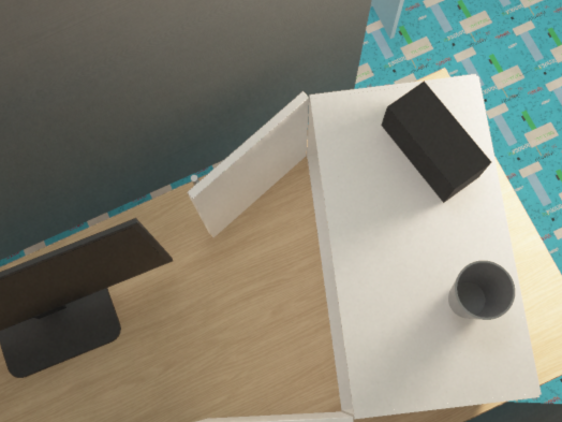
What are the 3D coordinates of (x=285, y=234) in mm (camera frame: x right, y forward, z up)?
(9, 1413, -45)

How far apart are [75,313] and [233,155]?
1.560ft

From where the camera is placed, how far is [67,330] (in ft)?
4.487

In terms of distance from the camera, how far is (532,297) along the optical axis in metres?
1.377

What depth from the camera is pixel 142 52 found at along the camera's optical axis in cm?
151.6

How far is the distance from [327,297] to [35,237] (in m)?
1.206

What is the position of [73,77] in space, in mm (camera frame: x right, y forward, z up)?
(-417, 1489, 267)

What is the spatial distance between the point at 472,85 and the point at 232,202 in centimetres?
44.8

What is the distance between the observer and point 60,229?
227.3 cm

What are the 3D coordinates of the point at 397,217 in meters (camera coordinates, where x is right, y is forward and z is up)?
(0.174, 1.113, -0.010)

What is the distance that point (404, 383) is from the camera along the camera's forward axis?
1.056 meters

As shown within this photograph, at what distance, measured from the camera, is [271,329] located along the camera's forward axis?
1371mm

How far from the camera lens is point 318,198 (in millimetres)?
1423

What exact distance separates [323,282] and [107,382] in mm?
437

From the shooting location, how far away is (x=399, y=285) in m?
1.089

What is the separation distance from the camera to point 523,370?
105.7cm
